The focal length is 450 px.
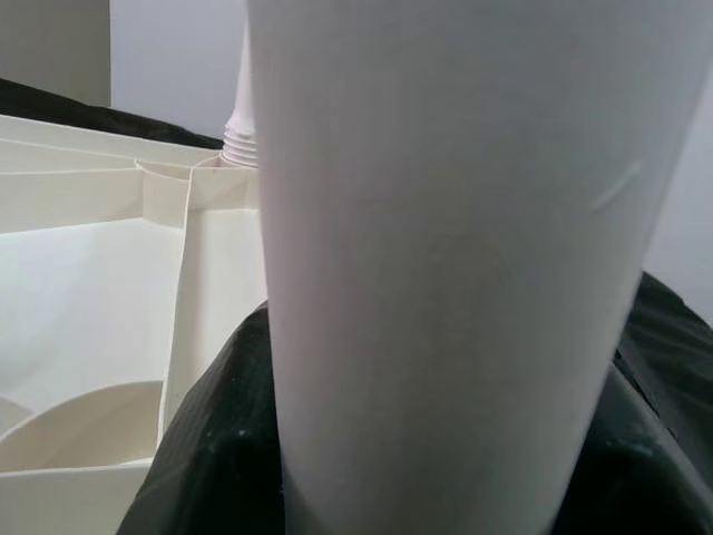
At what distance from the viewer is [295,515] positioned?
60 millimetres

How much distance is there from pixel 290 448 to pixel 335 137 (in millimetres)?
39

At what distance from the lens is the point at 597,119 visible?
0.04 m

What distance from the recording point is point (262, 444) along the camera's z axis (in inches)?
2.21

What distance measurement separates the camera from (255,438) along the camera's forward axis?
0.181 ft

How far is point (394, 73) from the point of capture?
4.3 centimetres

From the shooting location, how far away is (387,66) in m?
0.04

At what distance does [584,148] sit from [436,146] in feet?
0.05

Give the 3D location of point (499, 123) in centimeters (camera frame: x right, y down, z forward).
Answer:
(1.4, -1.3, 4.4)

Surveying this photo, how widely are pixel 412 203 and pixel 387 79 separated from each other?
0.01 metres

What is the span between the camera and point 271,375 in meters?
0.06

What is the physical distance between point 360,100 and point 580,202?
2.6 cm

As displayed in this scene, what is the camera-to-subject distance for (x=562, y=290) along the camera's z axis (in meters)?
0.05

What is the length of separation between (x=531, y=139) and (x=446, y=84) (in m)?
0.01

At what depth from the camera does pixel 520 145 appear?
45 millimetres

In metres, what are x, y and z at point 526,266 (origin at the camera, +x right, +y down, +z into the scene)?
(0.019, 0.001, 0.050)

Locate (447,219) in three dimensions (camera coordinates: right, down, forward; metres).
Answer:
(0.010, -0.004, 0.047)
